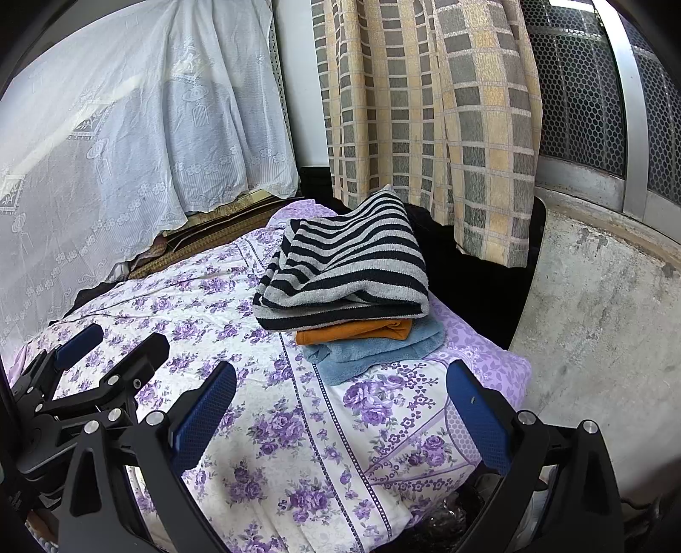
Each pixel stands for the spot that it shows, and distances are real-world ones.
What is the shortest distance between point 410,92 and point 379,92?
75mm

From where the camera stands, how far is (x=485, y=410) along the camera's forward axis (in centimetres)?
7.6

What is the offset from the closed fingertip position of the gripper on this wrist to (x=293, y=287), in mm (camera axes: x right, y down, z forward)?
(-57, -40, 164)

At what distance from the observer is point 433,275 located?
2.214ft

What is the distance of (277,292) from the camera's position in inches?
10.80

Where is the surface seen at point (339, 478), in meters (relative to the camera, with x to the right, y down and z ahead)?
(-0.004, 0.193, 0.219)

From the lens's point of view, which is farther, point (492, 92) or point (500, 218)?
point (500, 218)

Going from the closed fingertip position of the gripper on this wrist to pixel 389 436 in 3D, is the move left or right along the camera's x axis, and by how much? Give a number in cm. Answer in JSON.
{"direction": "right", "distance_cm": 5.0}

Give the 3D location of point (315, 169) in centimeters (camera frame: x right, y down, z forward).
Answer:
(-11.0, -47.5, 94.8)

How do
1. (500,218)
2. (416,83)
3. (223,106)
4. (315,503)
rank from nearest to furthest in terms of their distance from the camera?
(315,503) → (500,218) → (416,83) → (223,106)

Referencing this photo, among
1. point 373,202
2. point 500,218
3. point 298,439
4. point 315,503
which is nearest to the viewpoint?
point 315,503

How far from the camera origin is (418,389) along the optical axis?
296mm

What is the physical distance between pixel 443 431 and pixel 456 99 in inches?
16.72

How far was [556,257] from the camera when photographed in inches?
15.40

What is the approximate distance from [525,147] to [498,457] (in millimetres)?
340

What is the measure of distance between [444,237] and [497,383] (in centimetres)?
40.8

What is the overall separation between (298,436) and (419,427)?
13.7 cm

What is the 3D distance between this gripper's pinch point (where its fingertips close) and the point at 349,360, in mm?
210

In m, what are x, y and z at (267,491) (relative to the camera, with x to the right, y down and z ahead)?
(-0.081, 0.215, 0.211)

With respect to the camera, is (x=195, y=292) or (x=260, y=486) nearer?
(x=260, y=486)

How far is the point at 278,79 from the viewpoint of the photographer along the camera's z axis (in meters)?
0.77

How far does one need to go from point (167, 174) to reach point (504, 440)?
3.055 feet

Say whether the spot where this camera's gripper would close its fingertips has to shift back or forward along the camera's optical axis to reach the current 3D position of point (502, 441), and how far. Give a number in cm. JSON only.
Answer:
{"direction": "back", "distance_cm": 6.8}

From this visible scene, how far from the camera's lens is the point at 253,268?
616 mm

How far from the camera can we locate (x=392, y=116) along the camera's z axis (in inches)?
20.87

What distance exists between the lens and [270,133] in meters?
0.82

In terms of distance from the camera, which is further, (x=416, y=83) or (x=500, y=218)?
(x=416, y=83)
